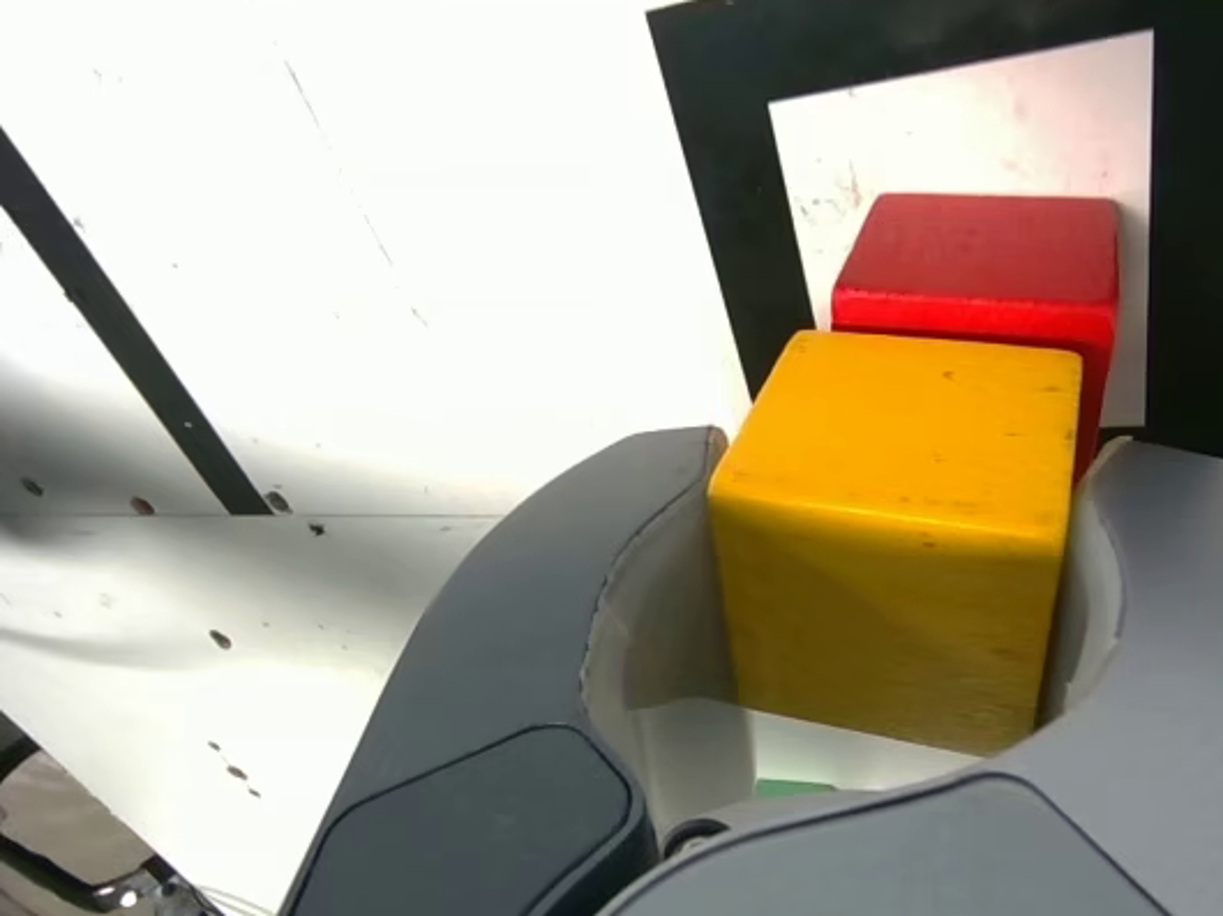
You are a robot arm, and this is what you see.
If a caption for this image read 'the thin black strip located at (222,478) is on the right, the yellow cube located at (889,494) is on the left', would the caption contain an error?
yes
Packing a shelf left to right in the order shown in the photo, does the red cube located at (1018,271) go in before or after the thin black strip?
after
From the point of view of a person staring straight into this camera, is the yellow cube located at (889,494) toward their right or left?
left
